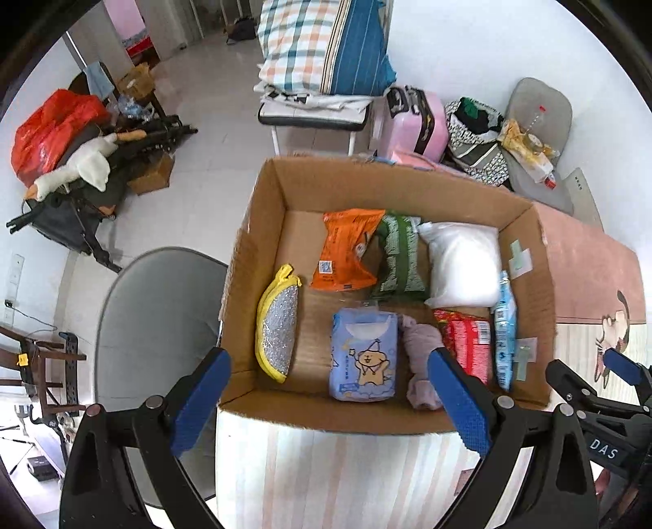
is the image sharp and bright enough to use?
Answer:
Yes, it's brightly lit and mostly sharp, with wide-angle distortion.
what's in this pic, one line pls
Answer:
A wrist-style camera view of an open cardboard box on a table holding assorted snack-like packs and soft items, with black gripper arms in the foreground.
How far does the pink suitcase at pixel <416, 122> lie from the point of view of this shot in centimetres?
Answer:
69.6
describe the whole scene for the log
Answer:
An open cardboard box with colourful packs and a rolled purple cloth sits on a striped table surface, with black gripper arms reaching in from the bottom. Around it are grey chairs, a pink suitcase and a stack of cushions or folded fabric. Another black robotic device, a red plastic bag and small cardboard boxes are off to the left on a tiled floor.
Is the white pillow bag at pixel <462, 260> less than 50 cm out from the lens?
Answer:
Yes
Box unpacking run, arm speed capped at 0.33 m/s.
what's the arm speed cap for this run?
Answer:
The arm speed is capped at 0.33 m/s.
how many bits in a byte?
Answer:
Eight bits
